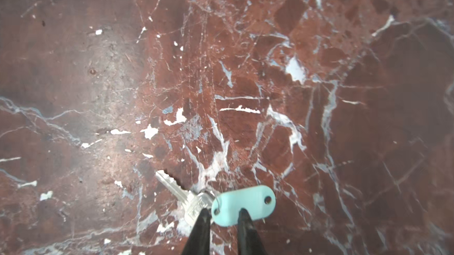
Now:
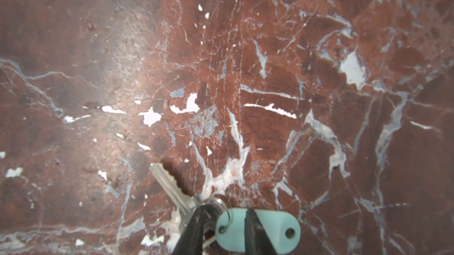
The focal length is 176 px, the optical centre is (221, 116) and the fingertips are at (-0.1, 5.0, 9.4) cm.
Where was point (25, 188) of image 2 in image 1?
[57, 206]
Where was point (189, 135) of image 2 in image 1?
[182, 140]
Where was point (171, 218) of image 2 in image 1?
[177, 206]
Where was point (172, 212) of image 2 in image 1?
[177, 202]
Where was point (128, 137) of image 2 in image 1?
[134, 150]
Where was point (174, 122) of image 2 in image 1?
[169, 132]
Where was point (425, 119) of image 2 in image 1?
[353, 97]
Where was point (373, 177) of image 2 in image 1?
[323, 146]
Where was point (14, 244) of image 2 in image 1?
[54, 253]
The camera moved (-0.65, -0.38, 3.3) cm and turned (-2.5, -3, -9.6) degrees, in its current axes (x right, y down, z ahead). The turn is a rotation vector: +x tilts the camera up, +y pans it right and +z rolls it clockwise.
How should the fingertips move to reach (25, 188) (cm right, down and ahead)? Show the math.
In image 1: (57, 206)
Lens distortion: small
Corrected for the turn = (57, 206) rotated by (2.5, 3, 9.6) degrees = (65, 167)
Parallax in x = 65 − 25 = 40 px
Pixels from centre = 65 − 221 = -156 px
Depth = (focal length × move right − pixels from centre × move ahead) / parallax = (176 × (-0.65) − (-156) × 3.3) / 40 = (-114.4 − (-514.8)) / 40 = 400.4 / 40 = 10.0 cm
Right of the camera ≈ -11.2 cm
Down from the camera ≈ 3.8 cm
From the fingertips = (right, down, depth) − fingertips = (-11.2, 3.8, 10.0) − (-0.1, 5.0, 9.4) = (-11.1, -1.2, 0.6) cm
Between the fingers? no
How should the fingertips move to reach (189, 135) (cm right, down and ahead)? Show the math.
In image 1: (182, 140)
Lens distortion: small
Corrected for the turn = (182, 140) rotated by (2.5, 3, 9.6) degrees = (189, 126)
Parallax in y = 126 − 135 = -9 px, too small to triangulate
Depth by eye ≈ 10.3 cm
Right of the camera = (x − centre x) × depth / focal length = (189 − 221) × 10.3 / 176 = -1.9 cm
Down from the camera = (y − centre y) × depth / focal length = (135 − 116) × 10.3 / 176 = 1.1 cm
From the fingertips = (right, down, depth) − fingertips = (-1.9, 1.1, 10.3) − (-0.1, 5.0, 9.4) = (-1.8, -3.9, 0.9) cm
Between the fingers? no
